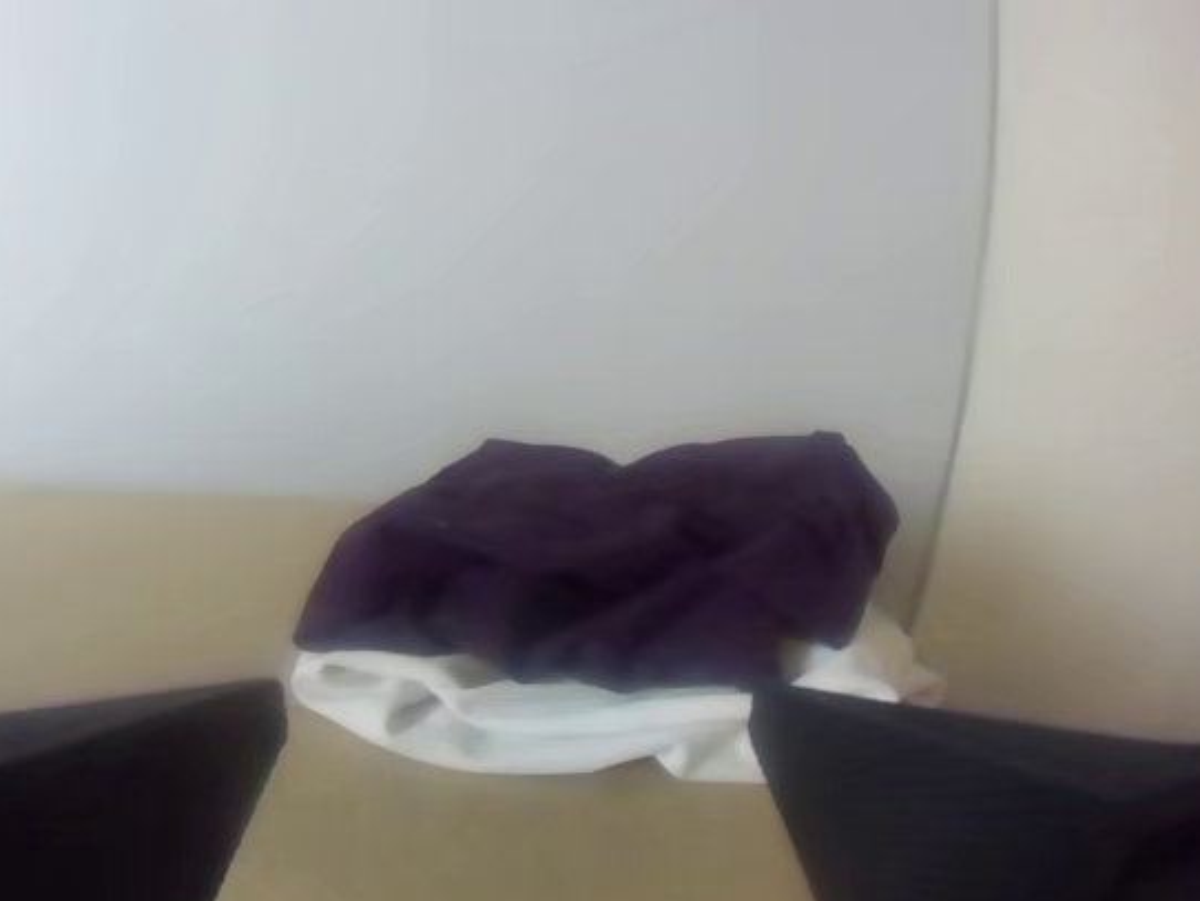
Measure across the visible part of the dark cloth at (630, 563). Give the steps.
Physical size ≈ 25.7 cm
Edges: (322, 572), (882, 557)
Size in the image = sqrt((882 - 322)^2 + (572 - 557)^2) = 560 px
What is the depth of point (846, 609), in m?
0.29
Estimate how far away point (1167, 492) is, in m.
0.51
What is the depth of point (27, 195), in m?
0.62
